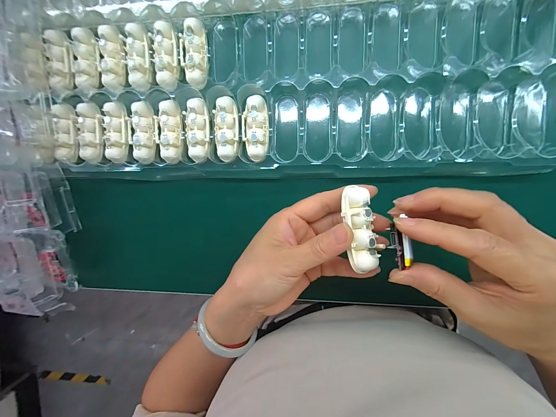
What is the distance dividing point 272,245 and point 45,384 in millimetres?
1900

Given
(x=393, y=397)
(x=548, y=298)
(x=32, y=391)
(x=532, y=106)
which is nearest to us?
(x=548, y=298)

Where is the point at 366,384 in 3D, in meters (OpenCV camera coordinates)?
(0.062, 0.123, 0.168)

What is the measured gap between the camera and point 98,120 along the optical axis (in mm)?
260

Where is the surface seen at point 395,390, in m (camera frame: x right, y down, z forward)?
(0.079, 0.122, 0.161)

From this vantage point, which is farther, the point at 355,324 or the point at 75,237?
the point at 75,237

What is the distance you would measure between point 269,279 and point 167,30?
0.859 feet

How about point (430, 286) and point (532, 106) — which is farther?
point (532, 106)

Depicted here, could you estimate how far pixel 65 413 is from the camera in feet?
4.36

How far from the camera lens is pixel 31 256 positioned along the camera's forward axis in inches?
9.41

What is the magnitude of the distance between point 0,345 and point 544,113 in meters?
1.87

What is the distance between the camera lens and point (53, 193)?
251mm

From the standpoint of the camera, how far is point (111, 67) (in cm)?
24.7

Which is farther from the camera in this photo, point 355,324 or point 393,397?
point 355,324

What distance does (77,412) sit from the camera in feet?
4.44

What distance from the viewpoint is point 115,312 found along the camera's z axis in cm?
121.5

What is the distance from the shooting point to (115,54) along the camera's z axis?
0.25 m

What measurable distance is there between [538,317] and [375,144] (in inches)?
6.62

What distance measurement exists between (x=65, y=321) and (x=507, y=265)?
6.448ft

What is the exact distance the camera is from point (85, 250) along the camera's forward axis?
10.91 inches

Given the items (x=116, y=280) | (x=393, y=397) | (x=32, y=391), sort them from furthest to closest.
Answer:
(x=32, y=391) > (x=116, y=280) > (x=393, y=397)

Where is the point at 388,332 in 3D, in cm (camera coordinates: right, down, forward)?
(9.7, 10.9, 21.0)

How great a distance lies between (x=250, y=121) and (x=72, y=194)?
0.20 meters
